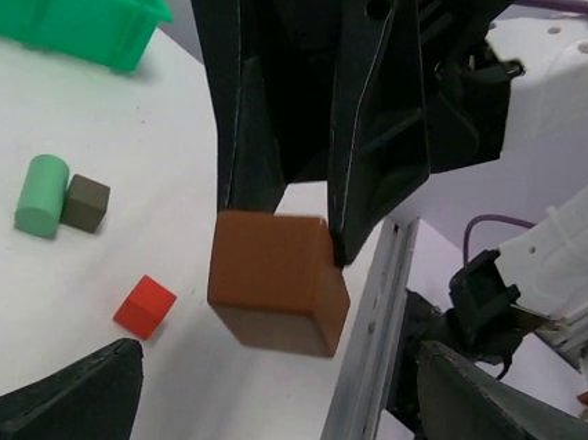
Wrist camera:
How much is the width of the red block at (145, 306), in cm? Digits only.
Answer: 2.9
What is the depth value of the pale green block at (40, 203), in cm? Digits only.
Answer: 38.5
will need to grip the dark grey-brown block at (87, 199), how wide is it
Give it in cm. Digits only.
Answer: 2.9
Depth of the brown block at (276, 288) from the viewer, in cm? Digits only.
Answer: 13.8
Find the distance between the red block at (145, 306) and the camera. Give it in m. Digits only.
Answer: 0.386
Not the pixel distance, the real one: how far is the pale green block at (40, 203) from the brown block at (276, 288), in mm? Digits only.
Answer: 311
